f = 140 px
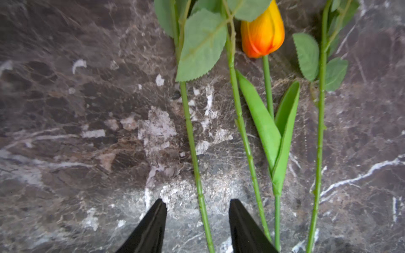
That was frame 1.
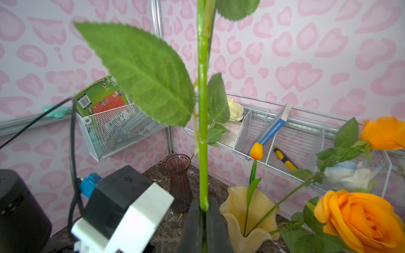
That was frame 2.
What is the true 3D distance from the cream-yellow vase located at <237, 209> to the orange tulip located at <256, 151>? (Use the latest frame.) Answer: 0.18 m
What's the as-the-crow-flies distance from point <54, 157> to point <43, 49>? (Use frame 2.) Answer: 0.34 m
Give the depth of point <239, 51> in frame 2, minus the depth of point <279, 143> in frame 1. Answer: 0.39 m
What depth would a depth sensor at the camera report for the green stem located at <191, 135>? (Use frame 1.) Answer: 0.12 m
